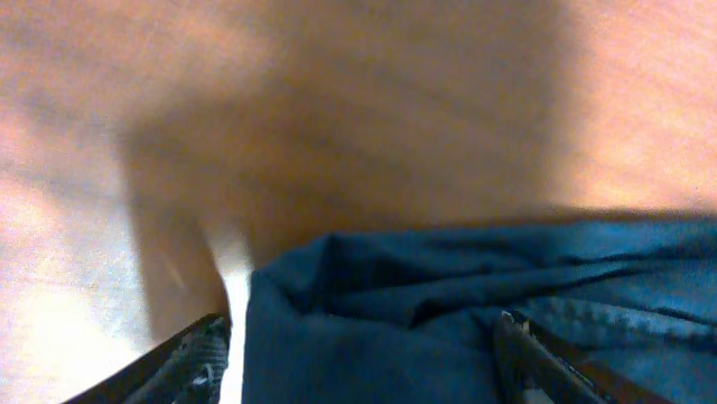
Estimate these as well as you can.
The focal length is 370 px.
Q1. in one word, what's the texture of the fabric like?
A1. wrinkled

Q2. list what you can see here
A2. dark blue fabric, brown surface, black gripper tips

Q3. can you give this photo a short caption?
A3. crumpled dark blue cloth on a shiny surface

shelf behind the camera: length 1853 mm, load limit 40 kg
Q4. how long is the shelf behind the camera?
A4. the shelf is 1853 mm long.

Q5. Estimate depth: the navy garment at pixel [449, 296]. A rough figure will do.
A5. approximately 4 in

Q6. Which way must you shift to be aligned with the navy garment at pixel [449, 296]: left or right?
A6. right

